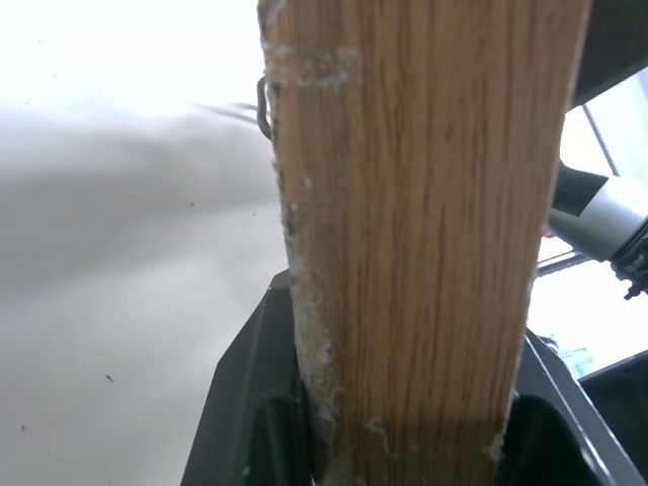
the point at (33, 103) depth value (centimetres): 17.7
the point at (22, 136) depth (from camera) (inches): 6.7
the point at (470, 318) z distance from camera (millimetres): 57
